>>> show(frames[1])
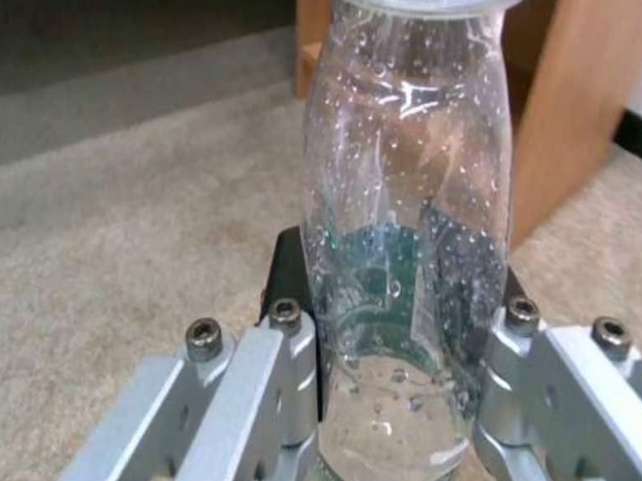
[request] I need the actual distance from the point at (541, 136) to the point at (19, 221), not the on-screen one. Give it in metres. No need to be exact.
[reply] 0.60 m.
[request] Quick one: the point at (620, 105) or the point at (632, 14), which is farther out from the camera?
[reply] The point at (620, 105).
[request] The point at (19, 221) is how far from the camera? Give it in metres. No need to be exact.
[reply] 0.50 m.
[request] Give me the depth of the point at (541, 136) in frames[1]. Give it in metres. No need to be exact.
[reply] 0.42 m.
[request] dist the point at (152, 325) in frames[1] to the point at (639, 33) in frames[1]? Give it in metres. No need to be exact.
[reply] 0.62 m.
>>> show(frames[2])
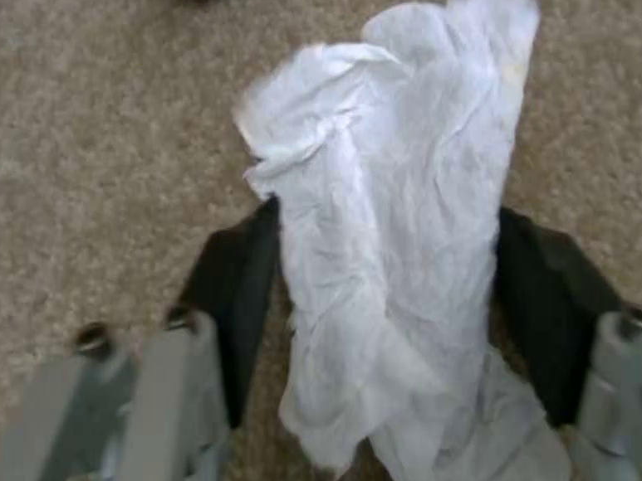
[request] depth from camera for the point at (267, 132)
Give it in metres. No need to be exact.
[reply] 0.14 m.
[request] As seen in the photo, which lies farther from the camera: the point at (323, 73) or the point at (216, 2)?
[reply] The point at (216, 2).
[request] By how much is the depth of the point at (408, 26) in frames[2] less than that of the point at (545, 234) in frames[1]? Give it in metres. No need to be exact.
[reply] 0.39 m.
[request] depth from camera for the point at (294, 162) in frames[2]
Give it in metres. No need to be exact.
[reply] 0.13 m.
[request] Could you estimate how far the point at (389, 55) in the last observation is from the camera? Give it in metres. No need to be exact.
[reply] 0.13 m.
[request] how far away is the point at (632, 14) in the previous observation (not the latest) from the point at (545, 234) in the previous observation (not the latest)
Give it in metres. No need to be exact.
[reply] 0.21 m.
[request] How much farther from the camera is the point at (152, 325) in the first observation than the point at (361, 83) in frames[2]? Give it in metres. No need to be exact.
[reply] 0.28 m.
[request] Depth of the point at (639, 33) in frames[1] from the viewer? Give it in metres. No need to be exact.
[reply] 0.48 m.
